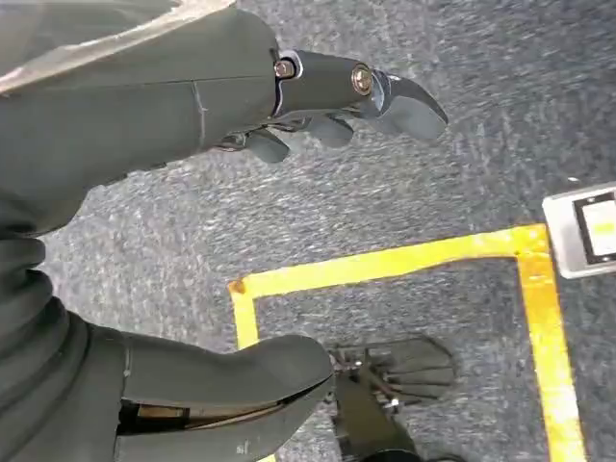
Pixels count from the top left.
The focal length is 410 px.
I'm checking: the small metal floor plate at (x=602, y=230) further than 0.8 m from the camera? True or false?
False
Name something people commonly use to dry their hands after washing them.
a towel
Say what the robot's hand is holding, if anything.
nothing
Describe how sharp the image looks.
somewhat soft and grainy
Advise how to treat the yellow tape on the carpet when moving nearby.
avoid scraping or peeling it
